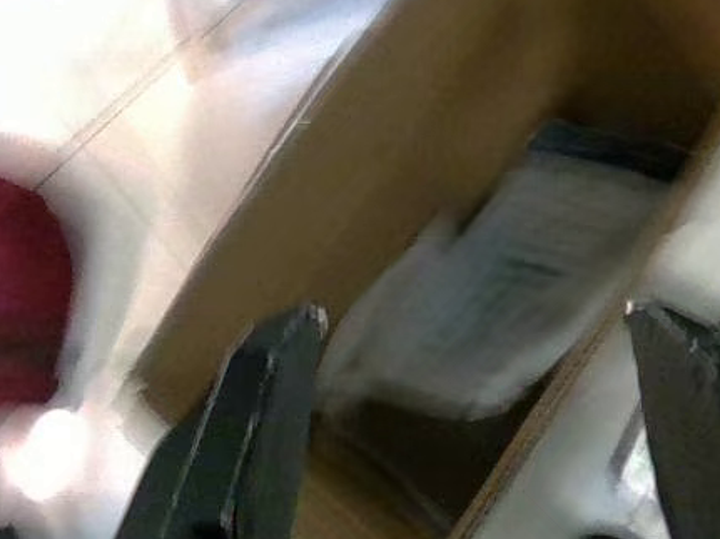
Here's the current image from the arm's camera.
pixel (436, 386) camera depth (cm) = 52.9
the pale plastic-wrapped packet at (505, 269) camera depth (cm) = 61.9
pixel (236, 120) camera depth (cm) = 89.2
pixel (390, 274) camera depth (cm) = 55.0
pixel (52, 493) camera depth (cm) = 81.9
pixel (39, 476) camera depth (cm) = 83.3
